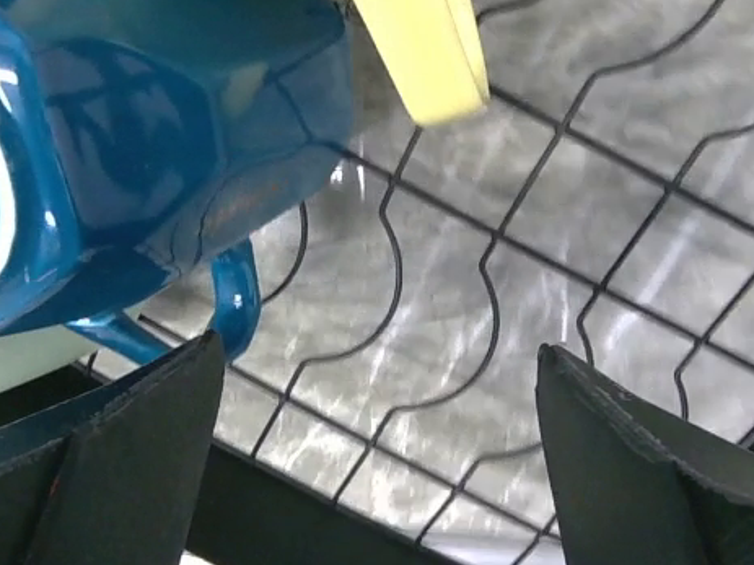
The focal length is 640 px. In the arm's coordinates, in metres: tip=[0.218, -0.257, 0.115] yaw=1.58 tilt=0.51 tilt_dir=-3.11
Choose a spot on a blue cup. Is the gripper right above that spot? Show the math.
Blue cup: pixel (106, 106)
Going straight down, the gripper lands at: (391, 237)
Error right in the picture ≈ -0.042 m
Error up in the picture ≈ 0.060 m
Picture right, in the arm's axes = (cos(yaw), sin(yaw)) = (cos(1.58), sin(1.58)) = (-0.009, 1.000)
Picture up, in the arm's axes = (-sin(yaw), cos(yaw)) = (-1.000, -0.009)
Move = error right × picture right + error up × picture up = -0.042 × (-0.009, 1.000) + 0.060 × (-1.000, -0.009) = (-0.060, -0.043) m
New position = tip + move = (0.218, -0.257) + (-0.060, -0.043) = (0.158, -0.300) m
Distance to move = √((-0.060)² + (-0.043)²) = 0.074 m
Lined up (within 0.02 m)? 0.074 ≥ 0.02, so no
